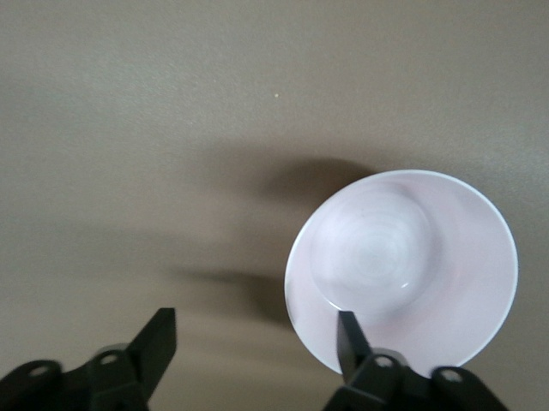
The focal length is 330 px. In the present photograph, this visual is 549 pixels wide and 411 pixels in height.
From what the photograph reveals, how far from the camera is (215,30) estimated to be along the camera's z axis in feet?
0.618

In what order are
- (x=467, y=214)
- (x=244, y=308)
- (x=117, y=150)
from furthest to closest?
(x=244, y=308), (x=117, y=150), (x=467, y=214)

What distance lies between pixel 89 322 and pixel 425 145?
0.248 meters

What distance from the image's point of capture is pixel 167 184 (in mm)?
205

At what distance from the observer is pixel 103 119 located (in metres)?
0.197

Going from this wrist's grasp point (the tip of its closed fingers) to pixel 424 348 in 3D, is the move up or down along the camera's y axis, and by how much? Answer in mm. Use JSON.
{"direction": "down", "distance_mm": 22}

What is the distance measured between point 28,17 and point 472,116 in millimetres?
263

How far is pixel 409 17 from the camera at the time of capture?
0.616ft

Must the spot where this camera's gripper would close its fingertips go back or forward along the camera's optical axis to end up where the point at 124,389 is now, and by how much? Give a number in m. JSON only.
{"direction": "back", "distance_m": 0.076}

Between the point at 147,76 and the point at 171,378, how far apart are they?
0.201 m

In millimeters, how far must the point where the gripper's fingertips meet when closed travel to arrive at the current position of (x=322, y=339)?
45

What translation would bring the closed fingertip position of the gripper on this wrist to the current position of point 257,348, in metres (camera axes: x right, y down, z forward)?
(-0.003, 0.034, 0.064)

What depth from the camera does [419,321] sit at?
205 millimetres

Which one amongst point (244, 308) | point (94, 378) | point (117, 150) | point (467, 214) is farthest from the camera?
point (244, 308)

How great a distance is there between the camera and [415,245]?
204 millimetres

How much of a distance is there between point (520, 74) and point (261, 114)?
0.155 metres

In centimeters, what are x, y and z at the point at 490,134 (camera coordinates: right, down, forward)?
(13.0, -4.6, 20.2)

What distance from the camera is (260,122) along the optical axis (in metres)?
0.199

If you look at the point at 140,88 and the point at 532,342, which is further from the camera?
the point at 532,342

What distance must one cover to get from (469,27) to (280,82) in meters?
0.113

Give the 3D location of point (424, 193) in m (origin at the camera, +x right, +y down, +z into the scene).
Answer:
(0.085, -0.009, 0.191)

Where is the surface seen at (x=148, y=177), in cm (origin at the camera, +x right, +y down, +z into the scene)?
(-7.9, -1.9, 20.4)

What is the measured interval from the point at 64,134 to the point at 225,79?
4.03 inches

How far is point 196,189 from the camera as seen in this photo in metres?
0.206

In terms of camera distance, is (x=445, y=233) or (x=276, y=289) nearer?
(x=445, y=233)

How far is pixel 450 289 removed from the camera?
19.6 cm

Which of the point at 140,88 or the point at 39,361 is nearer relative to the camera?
the point at 39,361
